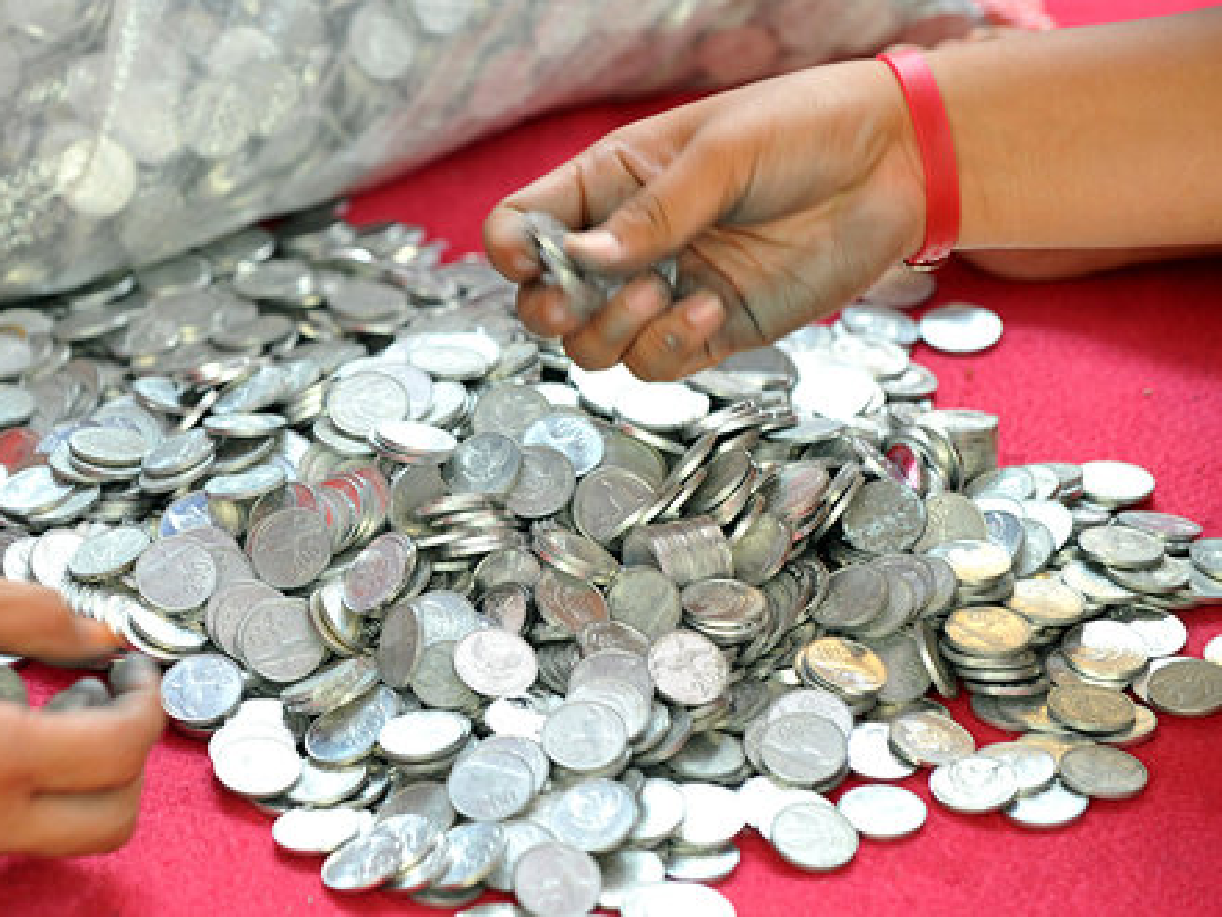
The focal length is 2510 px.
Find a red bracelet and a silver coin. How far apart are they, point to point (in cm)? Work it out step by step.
Red bracelet: at (929, 156), depth ≈ 61.0 cm
Silver coin: at (317, 829), depth ≈ 56.2 cm
Difference in the image plane ≈ 21.4 cm
Depth difference = 61.0 - 56.2 = 4.8 cm
Straight-line distance = sqrt(difference in the image plane^2 + depth difference^2) = sqrt(21.4^2 + 4.8^2) = 21.9 cm
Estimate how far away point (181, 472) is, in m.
0.653
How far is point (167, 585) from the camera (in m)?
0.622
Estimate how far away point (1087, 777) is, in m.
0.572
